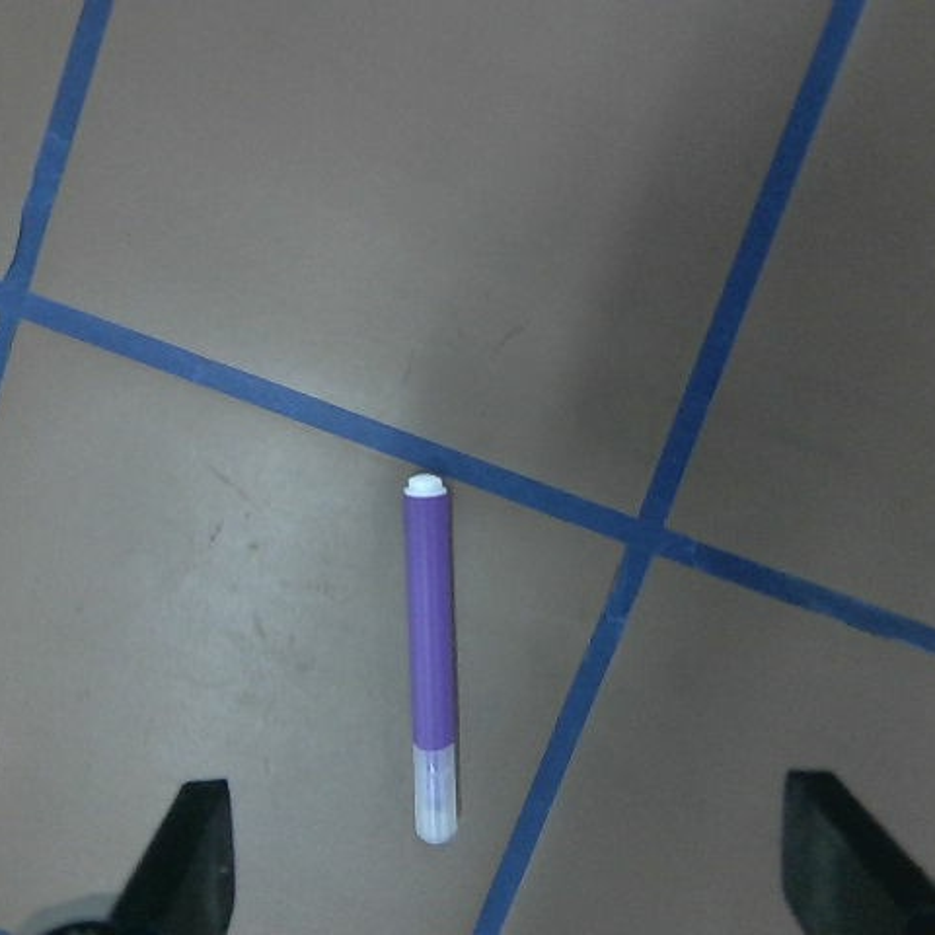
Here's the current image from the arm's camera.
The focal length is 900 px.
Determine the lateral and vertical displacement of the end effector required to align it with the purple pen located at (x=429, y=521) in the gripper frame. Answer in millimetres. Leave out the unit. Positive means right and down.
-15, -22
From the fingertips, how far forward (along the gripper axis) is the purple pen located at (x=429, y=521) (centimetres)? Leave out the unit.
16.2
